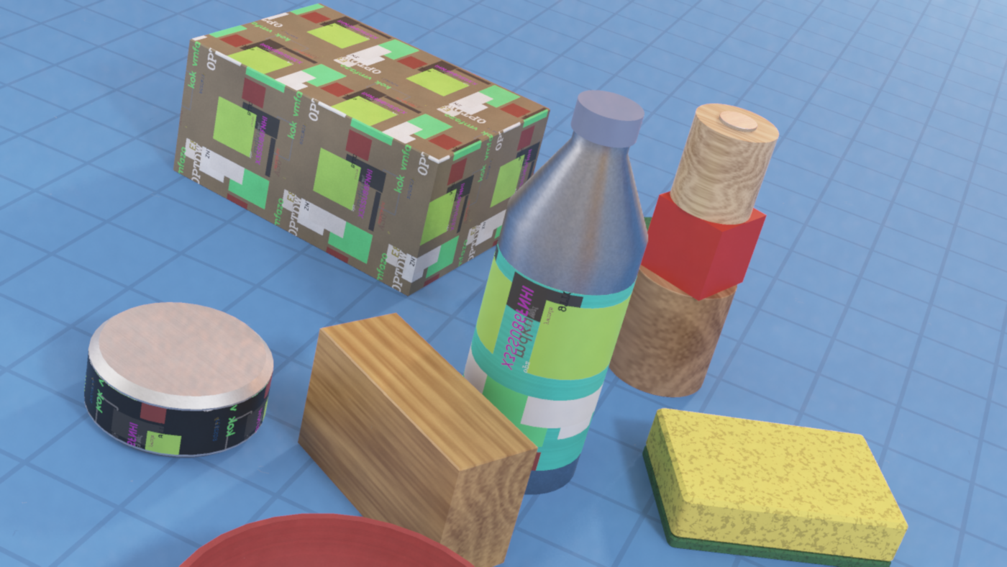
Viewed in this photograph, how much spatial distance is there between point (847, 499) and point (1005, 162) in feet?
2.084

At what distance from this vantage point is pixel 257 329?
772mm

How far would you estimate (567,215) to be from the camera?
25.03 inches

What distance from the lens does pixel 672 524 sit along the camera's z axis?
27.19 inches

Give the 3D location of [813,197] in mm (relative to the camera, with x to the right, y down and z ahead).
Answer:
(232, -64, 1090)

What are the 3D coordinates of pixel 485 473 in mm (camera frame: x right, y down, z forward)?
(-8, 79, 609)

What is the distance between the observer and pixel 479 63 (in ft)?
3.832

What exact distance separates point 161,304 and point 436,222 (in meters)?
0.178

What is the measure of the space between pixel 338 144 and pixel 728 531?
310mm

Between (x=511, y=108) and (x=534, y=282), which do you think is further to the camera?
(x=511, y=108)

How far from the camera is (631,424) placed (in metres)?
0.775

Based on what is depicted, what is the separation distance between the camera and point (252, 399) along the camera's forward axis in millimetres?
670

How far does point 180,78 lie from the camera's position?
1017mm

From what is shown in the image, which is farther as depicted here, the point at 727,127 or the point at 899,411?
the point at 899,411

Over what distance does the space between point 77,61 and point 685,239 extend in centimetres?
47.3

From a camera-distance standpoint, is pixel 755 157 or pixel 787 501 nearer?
pixel 787 501

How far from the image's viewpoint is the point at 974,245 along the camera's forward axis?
1082 mm
